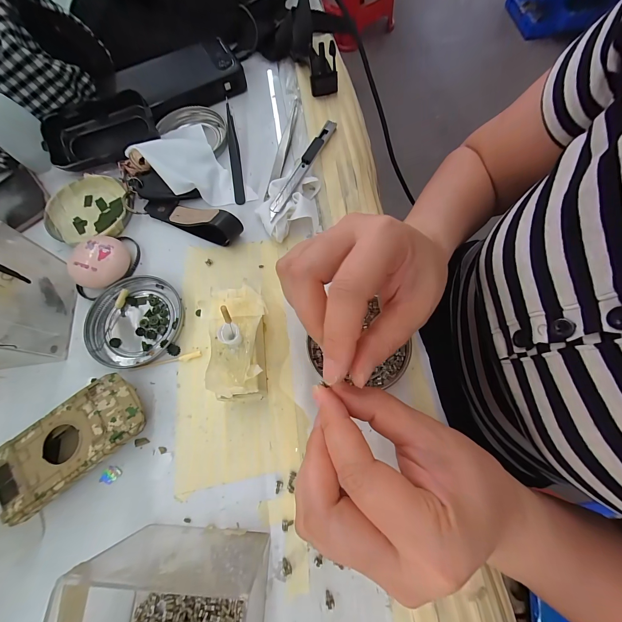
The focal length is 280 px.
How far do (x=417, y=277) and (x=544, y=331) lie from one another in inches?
3.98

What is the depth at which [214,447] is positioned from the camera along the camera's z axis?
0.207 metres

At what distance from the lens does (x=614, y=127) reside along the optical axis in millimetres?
155

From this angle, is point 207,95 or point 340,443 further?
point 207,95

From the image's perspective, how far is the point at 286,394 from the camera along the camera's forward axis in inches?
8.58

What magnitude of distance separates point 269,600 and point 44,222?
0.367m

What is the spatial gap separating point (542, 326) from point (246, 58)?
16.39 inches

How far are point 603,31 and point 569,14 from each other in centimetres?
218.4

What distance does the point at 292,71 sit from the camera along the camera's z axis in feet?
1.134

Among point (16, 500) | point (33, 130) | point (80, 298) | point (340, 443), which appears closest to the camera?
point (340, 443)

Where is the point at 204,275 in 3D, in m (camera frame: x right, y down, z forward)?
(-0.096, -0.032, 0.254)

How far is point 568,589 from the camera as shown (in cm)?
17.5

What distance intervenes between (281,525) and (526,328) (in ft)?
0.698

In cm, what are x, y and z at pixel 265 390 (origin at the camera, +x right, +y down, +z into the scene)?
(-3.6, 6.2, 21.9)

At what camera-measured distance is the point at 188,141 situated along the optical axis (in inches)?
11.35

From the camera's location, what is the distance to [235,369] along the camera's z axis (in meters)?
0.194

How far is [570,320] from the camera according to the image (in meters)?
0.170

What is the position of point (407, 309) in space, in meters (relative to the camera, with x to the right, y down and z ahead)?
(0.052, -0.001, 0.151)

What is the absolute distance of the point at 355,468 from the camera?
0.113 meters

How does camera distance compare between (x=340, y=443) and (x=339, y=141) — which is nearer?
(x=340, y=443)

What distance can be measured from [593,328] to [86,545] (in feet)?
1.132

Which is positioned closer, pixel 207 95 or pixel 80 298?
pixel 80 298

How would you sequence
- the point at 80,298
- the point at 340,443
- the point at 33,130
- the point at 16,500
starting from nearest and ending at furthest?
the point at 340,443 < the point at 16,500 < the point at 80,298 < the point at 33,130
